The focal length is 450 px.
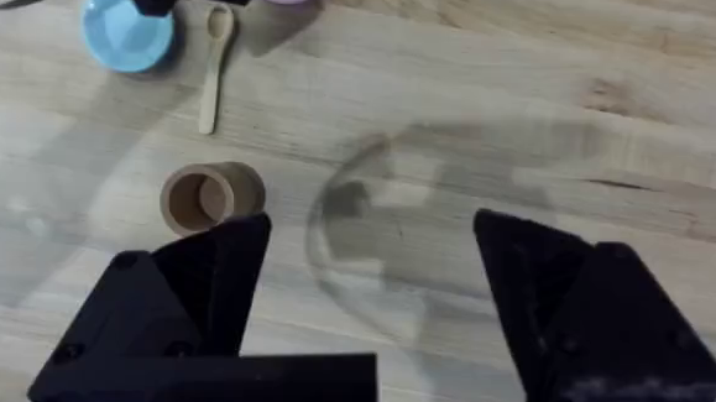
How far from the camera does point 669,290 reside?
1.269 ft

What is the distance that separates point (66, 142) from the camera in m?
0.405

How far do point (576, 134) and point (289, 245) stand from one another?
26.5 centimetres

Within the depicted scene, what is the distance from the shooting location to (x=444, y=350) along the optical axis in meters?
0.404

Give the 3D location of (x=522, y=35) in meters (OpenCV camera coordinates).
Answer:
(0.138, -0.139, 0.372)

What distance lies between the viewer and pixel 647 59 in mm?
368

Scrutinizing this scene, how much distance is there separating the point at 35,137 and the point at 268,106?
21.2cm

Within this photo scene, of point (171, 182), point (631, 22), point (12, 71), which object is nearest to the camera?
point (171, 182)

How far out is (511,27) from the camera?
372 millimetres

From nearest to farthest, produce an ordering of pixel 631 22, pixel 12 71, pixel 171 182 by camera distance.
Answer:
pixel 171 182 < pixel 631 22 < pixel 12 71

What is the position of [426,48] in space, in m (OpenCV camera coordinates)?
(0.057, -0.129, 0.378)

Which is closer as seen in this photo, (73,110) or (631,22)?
(631,22)

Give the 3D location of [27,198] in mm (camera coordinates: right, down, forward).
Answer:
(-297, -2, 413)

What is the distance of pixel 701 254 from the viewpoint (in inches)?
15.05

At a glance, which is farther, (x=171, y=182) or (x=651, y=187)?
(x=651, y=187)

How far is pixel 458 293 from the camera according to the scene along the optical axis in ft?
1.306

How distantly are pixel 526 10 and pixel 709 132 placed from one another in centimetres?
18.6

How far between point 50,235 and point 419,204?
0.334 meters

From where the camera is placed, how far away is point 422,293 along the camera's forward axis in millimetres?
400

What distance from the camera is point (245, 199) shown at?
36.0 cm

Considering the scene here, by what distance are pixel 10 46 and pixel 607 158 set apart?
526mm

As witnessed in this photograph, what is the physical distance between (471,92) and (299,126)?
15.0cm
